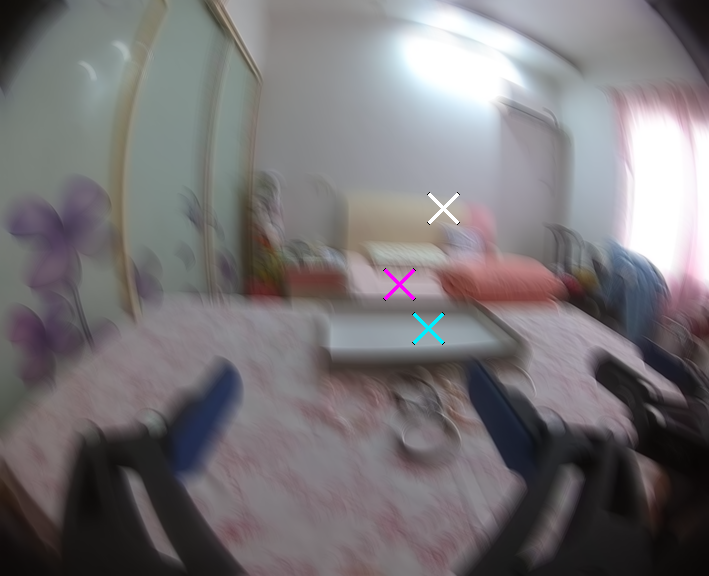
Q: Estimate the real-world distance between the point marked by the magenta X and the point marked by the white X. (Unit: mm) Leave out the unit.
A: 1083
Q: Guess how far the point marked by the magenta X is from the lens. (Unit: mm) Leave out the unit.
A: 1800
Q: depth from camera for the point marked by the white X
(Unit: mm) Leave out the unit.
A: 2395
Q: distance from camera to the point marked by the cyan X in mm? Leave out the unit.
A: 510
